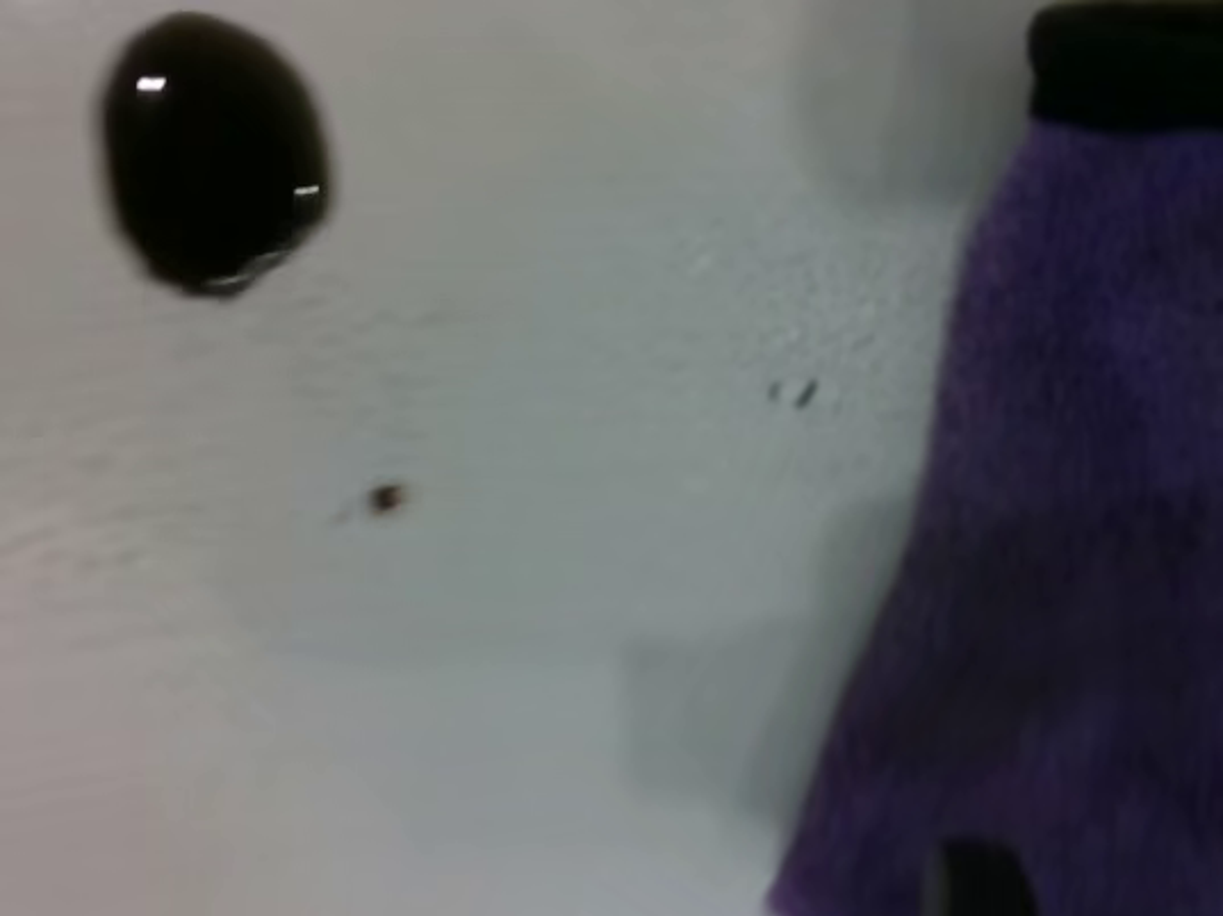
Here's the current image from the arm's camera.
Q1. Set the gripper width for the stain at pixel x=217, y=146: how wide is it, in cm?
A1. 3.0 centimetres

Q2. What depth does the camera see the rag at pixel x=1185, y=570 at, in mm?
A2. 170 millimetres

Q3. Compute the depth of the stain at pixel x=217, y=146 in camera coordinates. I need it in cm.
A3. 17.5 centimetres

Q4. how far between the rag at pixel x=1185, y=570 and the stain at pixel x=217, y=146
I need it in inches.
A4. 5.2 inches

